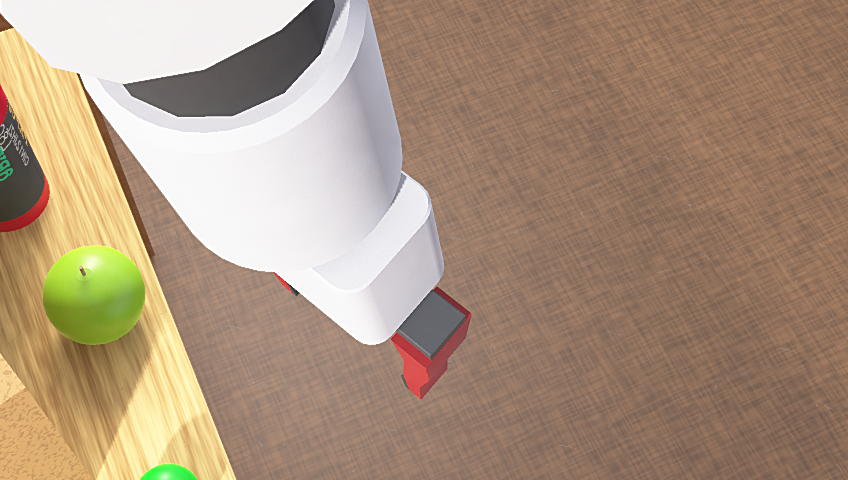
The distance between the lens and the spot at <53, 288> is 0.81 m.
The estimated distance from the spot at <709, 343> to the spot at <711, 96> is 0.42 m.
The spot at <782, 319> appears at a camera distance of 1.74 m.
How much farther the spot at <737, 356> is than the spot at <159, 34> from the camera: 1.53 m.
